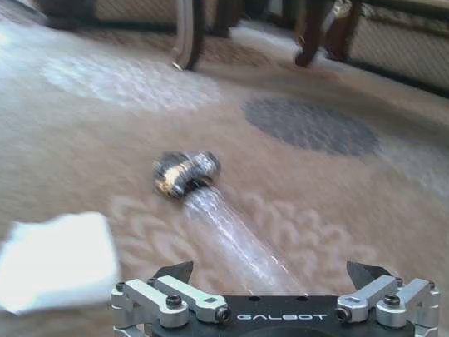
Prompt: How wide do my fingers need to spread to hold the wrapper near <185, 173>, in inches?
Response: 3.7 inches.

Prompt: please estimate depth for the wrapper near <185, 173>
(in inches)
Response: 18.0 inches.

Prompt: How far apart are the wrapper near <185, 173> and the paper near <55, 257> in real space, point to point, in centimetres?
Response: 19.3 centimetres.

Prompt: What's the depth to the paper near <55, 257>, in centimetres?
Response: 32.2 centimetres.

